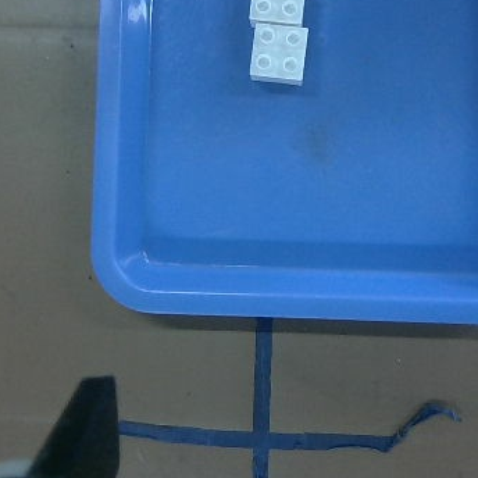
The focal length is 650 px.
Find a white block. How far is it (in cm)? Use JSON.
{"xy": [279, 45], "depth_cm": 38.5}
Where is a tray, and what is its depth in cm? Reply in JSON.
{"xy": [381, 191], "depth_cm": 39.6}
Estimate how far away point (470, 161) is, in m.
0.39
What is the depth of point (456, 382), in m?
0.39
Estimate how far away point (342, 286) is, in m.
0.38
